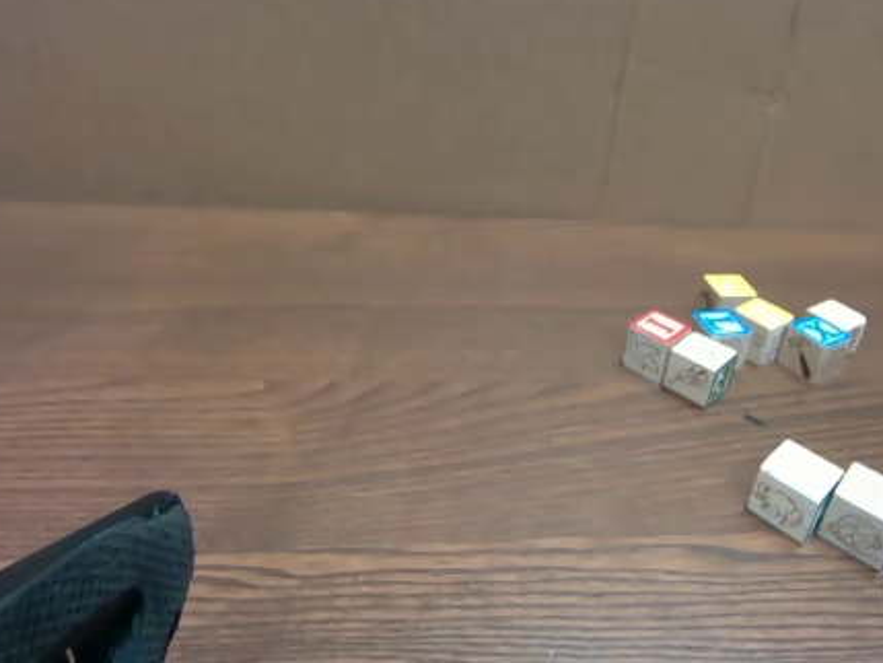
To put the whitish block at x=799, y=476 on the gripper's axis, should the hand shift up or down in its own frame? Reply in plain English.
The gripper should go down.

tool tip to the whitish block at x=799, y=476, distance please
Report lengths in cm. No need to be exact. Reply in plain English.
Close to 26cm.

